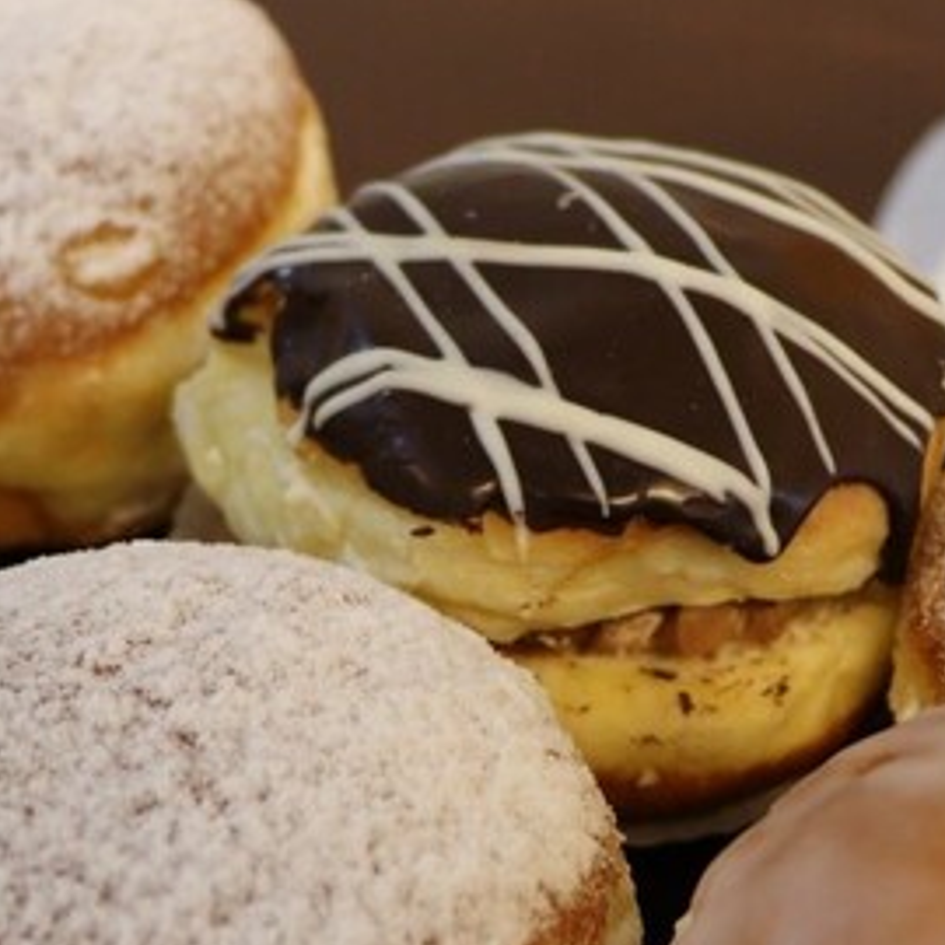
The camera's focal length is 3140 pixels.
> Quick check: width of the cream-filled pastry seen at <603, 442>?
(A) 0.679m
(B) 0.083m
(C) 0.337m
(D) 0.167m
B
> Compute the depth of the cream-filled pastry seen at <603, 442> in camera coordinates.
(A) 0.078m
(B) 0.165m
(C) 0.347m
C
